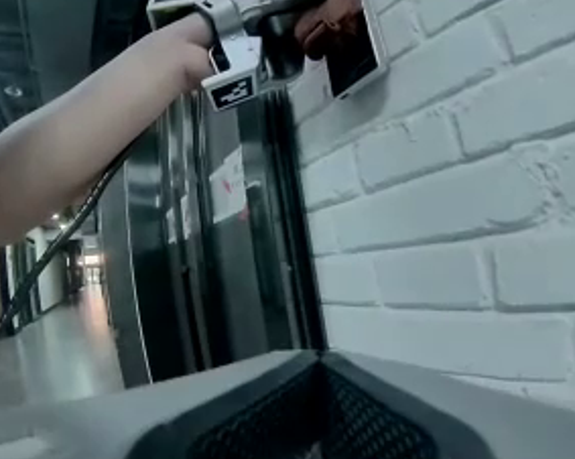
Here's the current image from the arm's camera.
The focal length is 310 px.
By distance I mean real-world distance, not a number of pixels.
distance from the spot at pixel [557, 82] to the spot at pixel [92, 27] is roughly 2.83 m
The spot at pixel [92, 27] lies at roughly 1.89 m from the camera.
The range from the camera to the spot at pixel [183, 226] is 1.34 m.
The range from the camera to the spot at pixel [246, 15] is 0.27 m.
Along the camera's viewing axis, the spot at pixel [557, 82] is 0.16 m out.
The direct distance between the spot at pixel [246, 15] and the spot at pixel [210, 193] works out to 1.03 m.
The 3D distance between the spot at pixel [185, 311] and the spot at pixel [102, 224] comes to 1.09 m.
